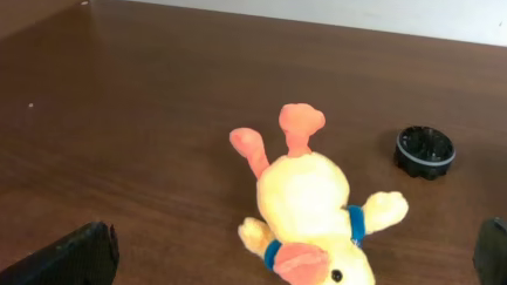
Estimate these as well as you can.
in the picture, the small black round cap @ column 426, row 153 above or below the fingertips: above
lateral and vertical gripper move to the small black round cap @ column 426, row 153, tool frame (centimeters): 11.8 to the right / 12.2 down
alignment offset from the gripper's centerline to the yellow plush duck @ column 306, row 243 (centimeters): 0.5 to the right / 10.9 down
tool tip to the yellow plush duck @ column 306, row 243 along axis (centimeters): 10.4
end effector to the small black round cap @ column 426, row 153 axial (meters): 0.226
